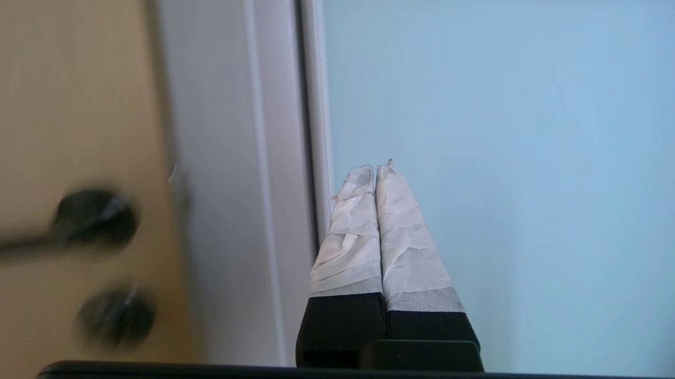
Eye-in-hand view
[request] Judge whether point (x=465, y=86) lies more than 30 cm away from the camera. Return a boolean.
[reply] True
[request] How far apart, point to point, are point (x=521, y=61) and point (x=461, y=183)? Use centimeters.
[reply] 18.2 cm
[request] How far into the scene is point (x=521, y=61), counting from the camera? Use centimeters.
[reply] 45.8 cm
[request] Say how far point (x=512, y=332) is from point (x=512, y=152). Use centimeters.
[reply] 30.3 cm
[request] dist point (x=465, y=86) to point (x=578, y=100)? Use centimeters.
[reply] 14.9 cm
[request] What depth would a depth sensor at the camera report for point (x=483, y=173)? Use centimeters.
[reply] 51.2 cm
